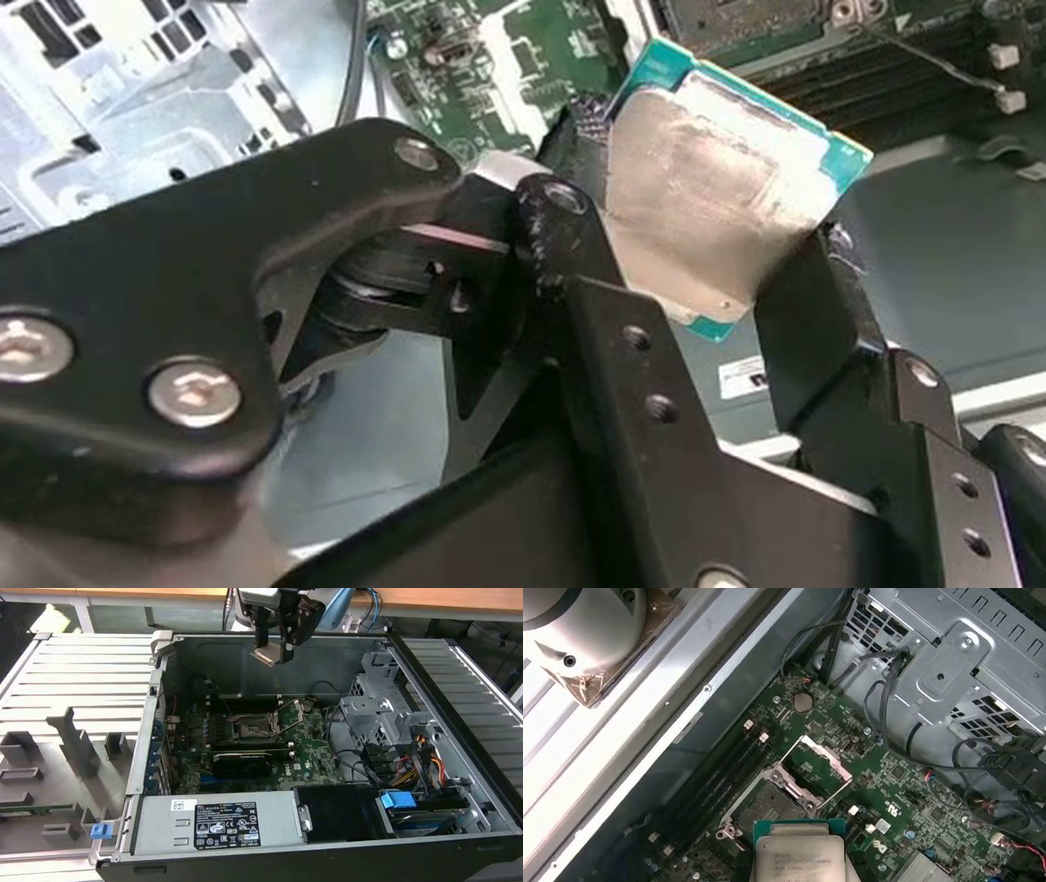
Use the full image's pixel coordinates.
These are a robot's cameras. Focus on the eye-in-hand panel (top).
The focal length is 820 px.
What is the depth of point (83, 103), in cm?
25.8
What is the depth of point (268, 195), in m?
0.084
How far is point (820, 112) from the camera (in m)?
0.334
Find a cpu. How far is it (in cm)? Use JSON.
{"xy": [714, 208], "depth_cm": 14.6}
